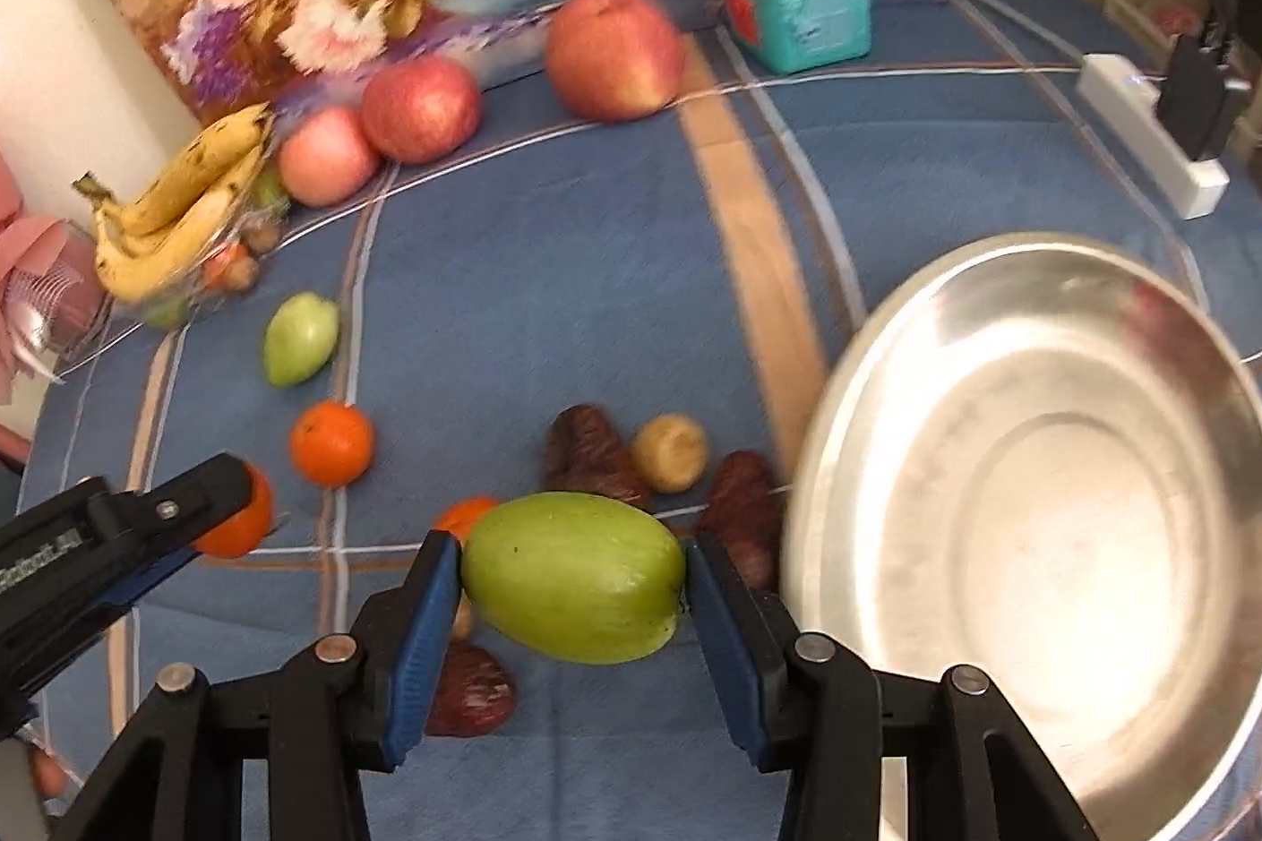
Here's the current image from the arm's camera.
Query: Distance of the small tan fruit at (672, 449) from the lens?
Result: approximately 7 inches
Query: From where this photo was taken, how far away is the steel bowl?
Result: approximately 6 inches
Query: Measured side to side, is the small tan fruit at (672, 449) larger than 0.6 inches?
Result: yes
